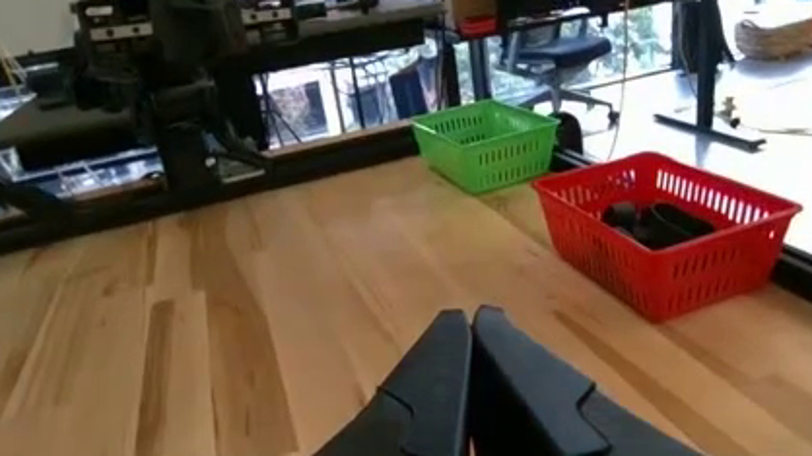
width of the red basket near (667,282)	16.0 centimetres.
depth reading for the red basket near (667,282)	37.3 centimetres.
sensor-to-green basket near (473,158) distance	60.7 centimetres.
